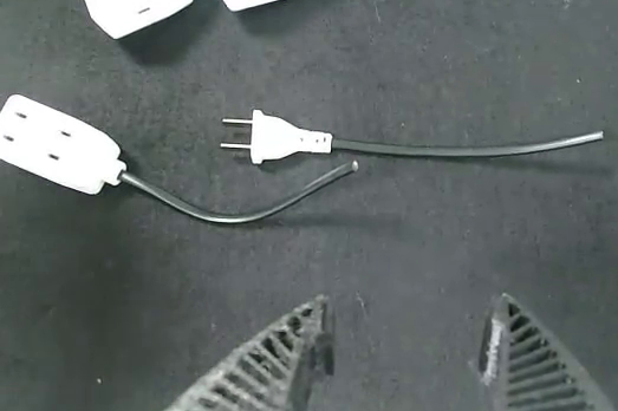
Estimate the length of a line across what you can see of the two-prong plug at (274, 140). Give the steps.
Real size ≈ 2.0 cm
Endpoints: (268, 160), (282, 119)
Size in the image = sqrt((282 - 268)^2 + (160 - 119)^2) = 43 px
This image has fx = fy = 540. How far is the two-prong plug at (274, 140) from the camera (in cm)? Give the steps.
Depth = focal length * real size / size in the image = 540 * 2.0 / 43 = 25.1 cm
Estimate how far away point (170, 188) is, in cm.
25.8
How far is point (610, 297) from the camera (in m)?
0.254
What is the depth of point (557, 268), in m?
0.256
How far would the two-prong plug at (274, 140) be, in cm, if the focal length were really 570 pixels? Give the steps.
Depth = focal length * real size / size in the image = 570 * 2.0 / 43 = 26.5 cm
